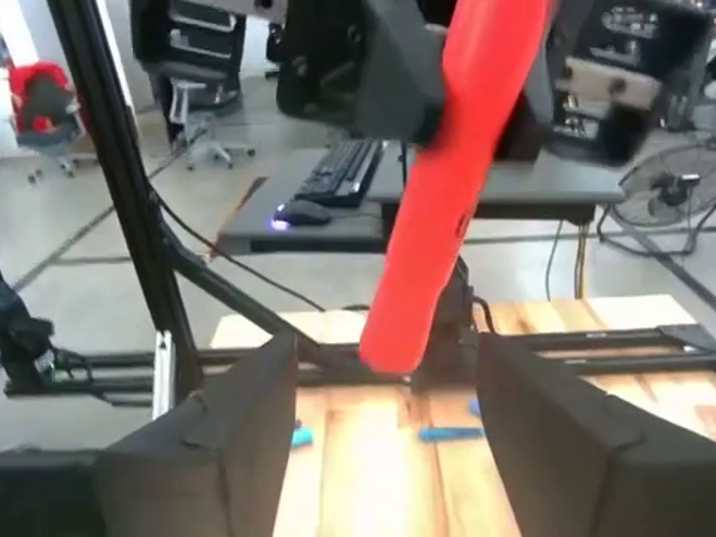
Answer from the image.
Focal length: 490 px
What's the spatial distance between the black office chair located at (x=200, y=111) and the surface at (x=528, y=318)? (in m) Somewhere around 5.5 m.
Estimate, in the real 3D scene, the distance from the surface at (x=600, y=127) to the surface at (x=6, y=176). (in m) Close to 6.1 m.
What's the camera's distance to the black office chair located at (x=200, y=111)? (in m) It's 5.6 m away.
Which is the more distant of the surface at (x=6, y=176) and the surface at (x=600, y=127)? The surface at (x=6, y=176) is the more distant one.
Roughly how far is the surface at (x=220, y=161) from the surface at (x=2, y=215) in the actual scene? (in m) roughly 2.0 m
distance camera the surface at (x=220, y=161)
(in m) 5.0 m.
